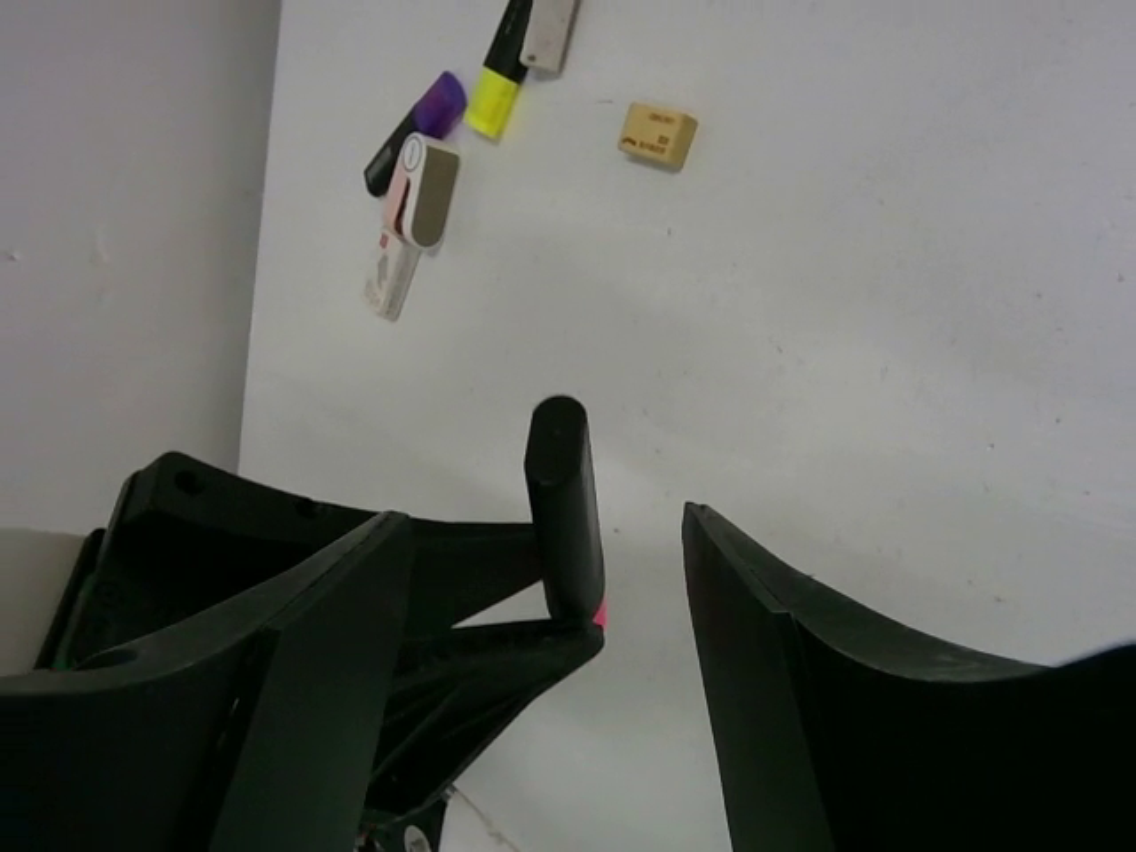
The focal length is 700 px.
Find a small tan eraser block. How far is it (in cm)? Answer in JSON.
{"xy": [657, 135], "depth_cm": 31.5}
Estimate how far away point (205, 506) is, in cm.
18.4
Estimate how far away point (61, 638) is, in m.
0.17
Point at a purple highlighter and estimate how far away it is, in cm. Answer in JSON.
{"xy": [437, 105], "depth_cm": 41.9}
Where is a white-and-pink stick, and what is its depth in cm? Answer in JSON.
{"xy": [410, 224], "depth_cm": 42.5}
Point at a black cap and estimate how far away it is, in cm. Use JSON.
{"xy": [567, 478], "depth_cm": 14.5}
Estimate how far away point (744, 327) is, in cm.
30.2
